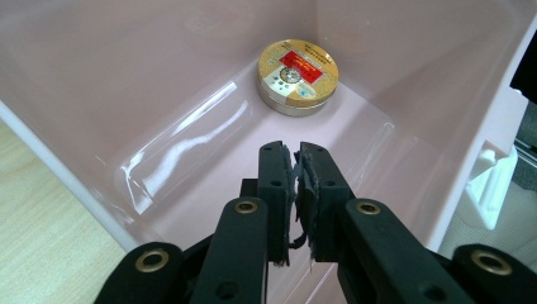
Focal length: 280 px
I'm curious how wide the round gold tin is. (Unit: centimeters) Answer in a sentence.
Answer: From the image, the width of the round gold tin is estimated at 6.8 cm.
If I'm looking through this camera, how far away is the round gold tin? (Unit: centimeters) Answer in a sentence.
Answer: The round gold tin appears at a camera distance of 23.3 cm.
